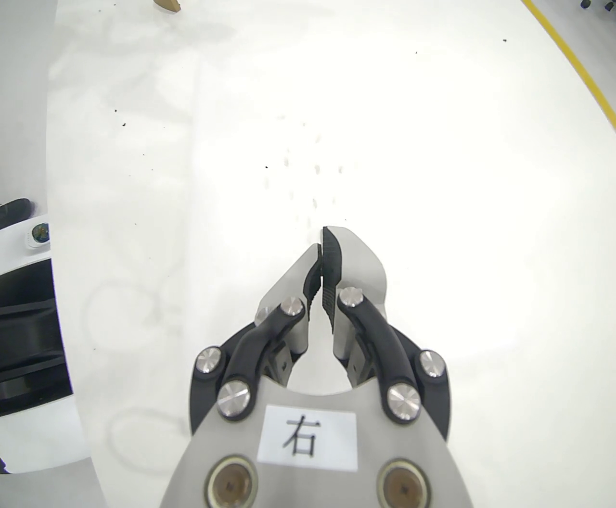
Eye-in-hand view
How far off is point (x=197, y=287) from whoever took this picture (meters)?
0.176
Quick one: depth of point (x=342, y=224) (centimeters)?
18.5
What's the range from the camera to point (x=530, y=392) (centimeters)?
15.6
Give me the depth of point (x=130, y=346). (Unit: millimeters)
167
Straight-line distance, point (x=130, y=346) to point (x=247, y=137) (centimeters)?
19.5
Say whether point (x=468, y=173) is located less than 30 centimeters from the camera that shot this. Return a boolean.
true
